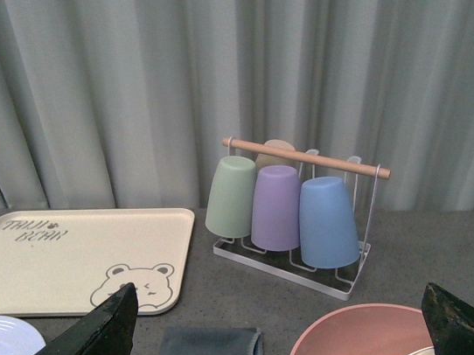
- Looking at the image, does the pink bowl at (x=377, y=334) sit to the right of the end effector?
- Yes.
- Distance from the jaw tips to the wooden handle along the approach axis? Report lengths in millimeters. Tell me briefly.
- About 388 millimetres along the axis.
- What is the distance between the camera and the pink bowl? Report lengths in millimeters. Tell me briefly.
- Approximately 354 millimetres.
- The wooden handle, left or right of the fingertips, and how much? Report lengths in millimeters. Tell me briefly.
- Should be 121 millimetres to the right.
- wrist cam: the pink bowl above or below the jaws' center line, how far
Report lengths in millimeters. Answer in a sentence.
- Offset is 214 millimetres down.
